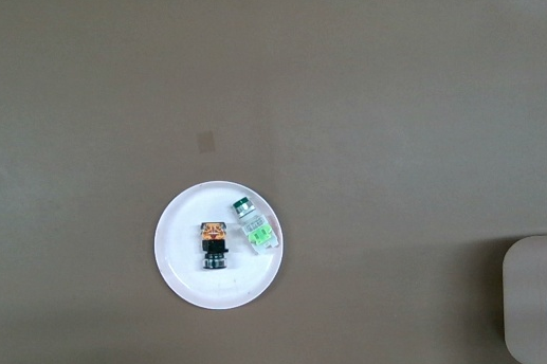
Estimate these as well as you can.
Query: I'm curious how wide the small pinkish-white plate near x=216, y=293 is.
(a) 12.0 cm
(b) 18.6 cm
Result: (b) 18.6 cm
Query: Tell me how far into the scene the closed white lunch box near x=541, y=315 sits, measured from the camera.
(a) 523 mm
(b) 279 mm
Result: (a) 523 mm
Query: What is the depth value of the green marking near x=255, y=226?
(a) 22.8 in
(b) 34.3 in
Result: (a) 22.8 in
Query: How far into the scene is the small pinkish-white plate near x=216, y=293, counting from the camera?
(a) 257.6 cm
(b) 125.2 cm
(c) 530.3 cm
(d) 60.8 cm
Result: (d) 60.8 cm
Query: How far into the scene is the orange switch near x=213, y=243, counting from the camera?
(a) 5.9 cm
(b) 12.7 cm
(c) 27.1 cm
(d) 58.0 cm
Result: (d) 58.0 cm
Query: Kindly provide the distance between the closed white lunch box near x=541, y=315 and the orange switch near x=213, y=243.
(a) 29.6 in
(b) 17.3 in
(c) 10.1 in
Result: (b) 17.3 in
